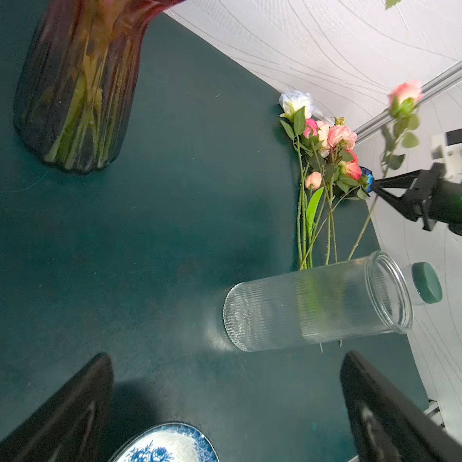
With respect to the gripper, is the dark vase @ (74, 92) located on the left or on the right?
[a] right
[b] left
b

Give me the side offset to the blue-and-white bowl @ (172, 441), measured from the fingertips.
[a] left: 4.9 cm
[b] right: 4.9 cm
a

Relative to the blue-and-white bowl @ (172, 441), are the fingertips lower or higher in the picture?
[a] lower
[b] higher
b

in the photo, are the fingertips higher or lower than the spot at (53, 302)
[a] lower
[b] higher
a

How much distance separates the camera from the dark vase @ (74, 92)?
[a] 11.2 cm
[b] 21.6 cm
b

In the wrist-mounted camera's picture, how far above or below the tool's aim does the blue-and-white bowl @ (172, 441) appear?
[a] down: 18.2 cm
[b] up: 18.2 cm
a

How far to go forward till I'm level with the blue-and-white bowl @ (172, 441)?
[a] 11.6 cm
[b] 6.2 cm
b

